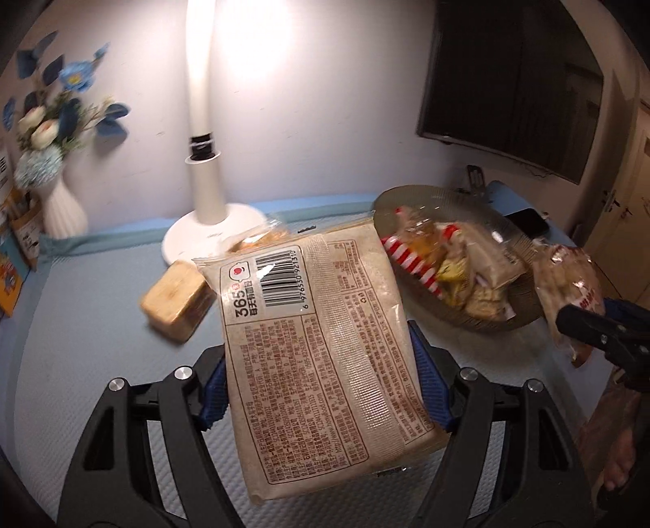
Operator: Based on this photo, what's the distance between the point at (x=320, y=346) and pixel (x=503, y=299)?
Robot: around 270 mm
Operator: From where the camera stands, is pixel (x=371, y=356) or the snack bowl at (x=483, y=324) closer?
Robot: pixel (x=371, y=356)
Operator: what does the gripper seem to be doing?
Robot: picking up a food packet
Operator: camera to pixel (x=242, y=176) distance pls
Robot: around 390 mm
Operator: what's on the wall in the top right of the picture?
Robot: it's a black flat-screen tv.
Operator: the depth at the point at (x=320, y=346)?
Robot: around 87 mm
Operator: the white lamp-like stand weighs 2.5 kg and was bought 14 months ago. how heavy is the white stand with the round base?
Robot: it weighs 2.5 kg.
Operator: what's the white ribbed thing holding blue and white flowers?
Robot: a vase
